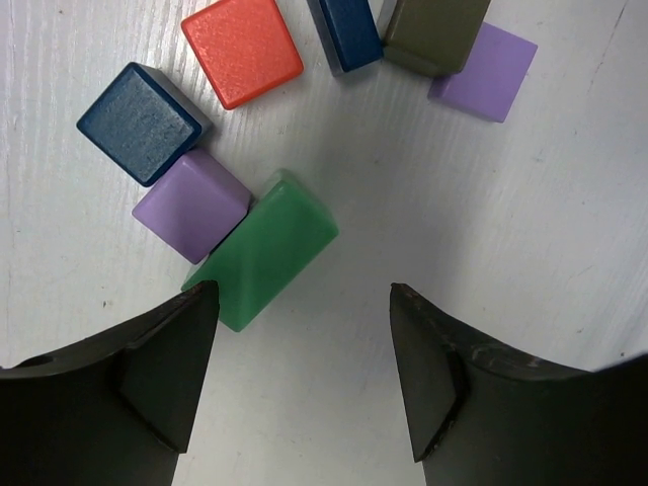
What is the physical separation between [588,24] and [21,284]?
26.5cm

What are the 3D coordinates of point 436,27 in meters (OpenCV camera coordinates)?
(0.039, -0.072, 0.129)

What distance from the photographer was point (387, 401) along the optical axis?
0.711 ft

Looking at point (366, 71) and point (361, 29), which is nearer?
point (361, 29)

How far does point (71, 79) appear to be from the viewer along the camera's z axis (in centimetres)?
14.9

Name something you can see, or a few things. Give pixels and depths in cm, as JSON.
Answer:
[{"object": "long dark blue block", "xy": [349, 30], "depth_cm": 12.7}, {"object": "brown block", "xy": [433, 30], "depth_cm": 12.9}, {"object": "dark blue cube", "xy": [138, 108], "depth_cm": 12.8}, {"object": "flat purple block", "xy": [484, 73], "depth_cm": 14.8}, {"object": "purple cube", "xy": [190, 205], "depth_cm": 14.0}, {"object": "green block", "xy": [261, 250], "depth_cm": 14.8}]

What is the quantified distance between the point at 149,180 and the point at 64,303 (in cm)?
8.6

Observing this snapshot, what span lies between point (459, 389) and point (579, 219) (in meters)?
0.158

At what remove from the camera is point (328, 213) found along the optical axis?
0.580 ft

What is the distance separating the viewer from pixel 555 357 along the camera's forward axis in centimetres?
21.8

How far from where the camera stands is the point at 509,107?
155 mm

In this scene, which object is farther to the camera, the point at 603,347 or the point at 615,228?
the point at 603,347

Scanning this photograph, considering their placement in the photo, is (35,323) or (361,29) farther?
(35,323)

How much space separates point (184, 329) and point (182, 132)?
0.065 m

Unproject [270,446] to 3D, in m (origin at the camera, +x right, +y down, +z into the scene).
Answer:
(-0.025, 0.111, 0.220)

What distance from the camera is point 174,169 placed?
5.34 inches

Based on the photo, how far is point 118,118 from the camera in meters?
0.129

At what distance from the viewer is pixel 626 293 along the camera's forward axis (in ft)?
0.683
